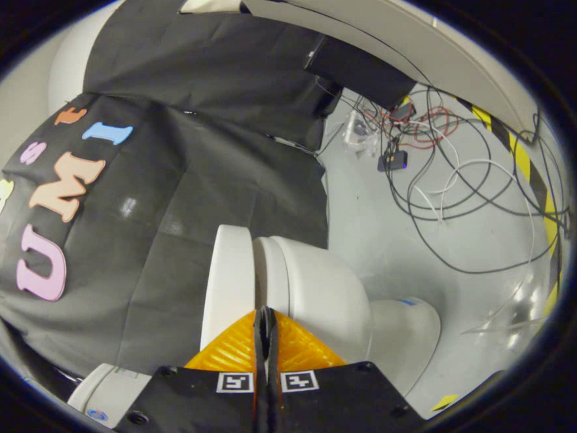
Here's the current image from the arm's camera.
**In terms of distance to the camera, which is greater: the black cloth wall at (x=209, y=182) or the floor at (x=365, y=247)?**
the black cloth wall

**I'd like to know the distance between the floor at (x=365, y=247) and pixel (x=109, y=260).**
0.840 metres

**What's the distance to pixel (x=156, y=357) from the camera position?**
0.427 metres

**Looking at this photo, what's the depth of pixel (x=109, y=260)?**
0.511 metres

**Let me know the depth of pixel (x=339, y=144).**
0.960 metres

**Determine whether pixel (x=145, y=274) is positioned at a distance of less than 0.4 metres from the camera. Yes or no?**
no

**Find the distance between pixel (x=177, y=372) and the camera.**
0.052 metres

